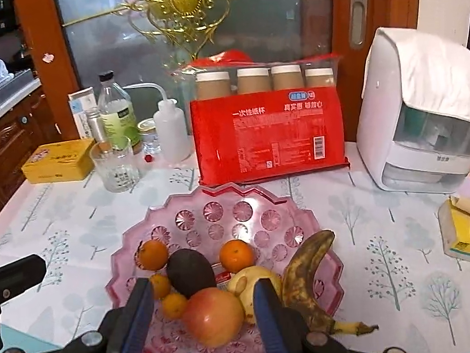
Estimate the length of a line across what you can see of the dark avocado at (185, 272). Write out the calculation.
Physical size ≈ 5.4 cm
Endpoints: (169, 280), (209, 263)
Size in pixels = √((209 − 169)² + (280 − 263)²) = 43 px
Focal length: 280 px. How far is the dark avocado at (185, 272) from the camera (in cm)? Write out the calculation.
Depth = focal length × physical size ÷ size in pixels = 280 × 5.4 ÷ 43 = 35.2 cm
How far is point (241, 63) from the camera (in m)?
0.427
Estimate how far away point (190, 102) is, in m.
0.437
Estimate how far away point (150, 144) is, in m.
0.598
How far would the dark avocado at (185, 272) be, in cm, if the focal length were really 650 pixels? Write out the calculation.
Depth = focal length × physical size ÷ size in pixels = 650 × 5.4 ÷ 43 = 81.6 cm
